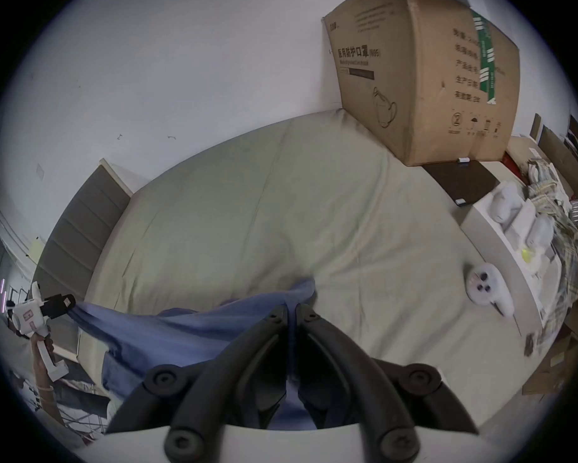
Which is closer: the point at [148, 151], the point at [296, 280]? point at [296, 280]
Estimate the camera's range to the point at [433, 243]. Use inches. 9.9
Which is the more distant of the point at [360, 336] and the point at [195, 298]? point at [195, 298]
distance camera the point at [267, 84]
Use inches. 25.6
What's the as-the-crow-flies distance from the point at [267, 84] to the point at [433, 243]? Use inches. 35.1
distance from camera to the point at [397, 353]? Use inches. 7.0
